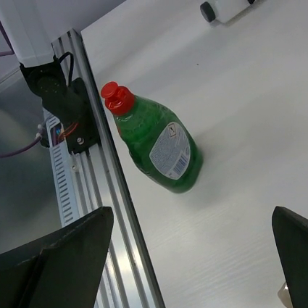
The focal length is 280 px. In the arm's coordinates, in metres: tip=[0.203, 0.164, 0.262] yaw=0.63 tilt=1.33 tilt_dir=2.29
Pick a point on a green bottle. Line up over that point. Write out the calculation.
Green bottle: pixel (159, 141)
Going straight down, the gripper lands at: (257, 271)
Gap right in the image ≈ -0.088 m
Gap up in the image ≈ 0.142 m
Image right, in the arm's axes = (cos(yaw), sin(yaw)) = (cos(0.63), sin(0.63)) = (0.808, 0.589)
Image up, in the arm's axes = (-sin(yaw), cos(yaw)) = (-0.589, 0.808)
Move = gap right × image right + gap up × image up = -0.088 × (0.808, 0.589) + 0.142 × (-0.589, 0.808) = (-0.155, 0.063) m
Target = tip + move = (0.203, 0.164) + (-0.155, 0.063) = (0.048, 0.227) m
Distance to move = √((-0.155)² + 0.063²) = 0.167 m
Lined up already (within 0.02 m)? 0.167 ≥ 0.02, so no
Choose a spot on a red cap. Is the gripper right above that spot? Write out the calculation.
Red cap: pixel (116, 96)
Going straight down, the gripper lands at: (257, 271)
Gap right in the image ≈ -0.099 m
Gap up in the image ≈ 0.151 m
Image right, in the arm's axes = (cos(yaw), sin(yaw)) = (cos(0.63), sin(0.63)) = (0.808, 0.589)
Image up, in the arm's axes = (-sin(yaw), cos(yaw)) = (-0.589, 0.808)
Move = gap right × image right + gap up × image up = -0.099 × (0.808, 0.589) + 0.151 × (-0.589, 0.808) = (-0.169, 0.064) m
Target = tip + move = (0.203, 0.164) + (-0.169, 0.064) = (0.034, 0.228) m
Distance to move = √((-0.169)² + 0.064²) = 0.181 m
Lined up (within 0.02 m)? 0.181 ≥ 0.02, so no
